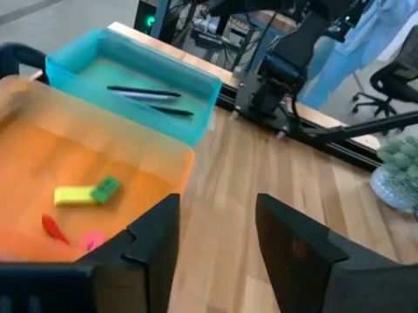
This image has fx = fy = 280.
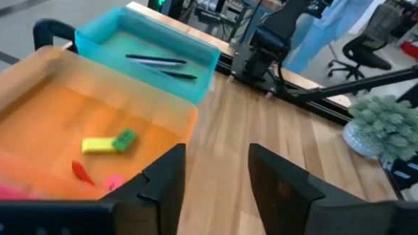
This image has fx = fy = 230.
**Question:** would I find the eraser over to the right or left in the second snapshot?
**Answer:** left

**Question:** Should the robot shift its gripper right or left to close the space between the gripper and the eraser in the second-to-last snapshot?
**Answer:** left

